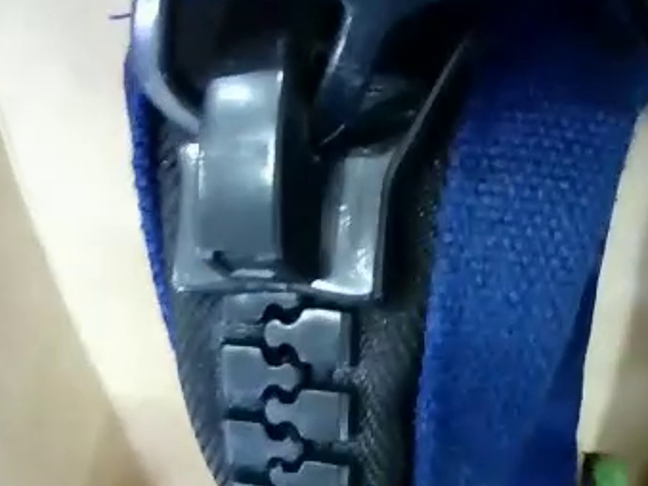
Question: I want to know how far the navy zip pouch at (528, 270) is from the camera. Reply in plain English.
Answer: From the viewpoint of this photo, the navy zip pouch at (528, 270) is 0.064 m away.

Question: Distance from camera to the spot at (272, 465): does it exceed 0.2 m? True or false?
Answer: False

Question: Is the spot at (123, 387) set back farther from the camera than the spot at (520, 205)? True or false?
Answer: True

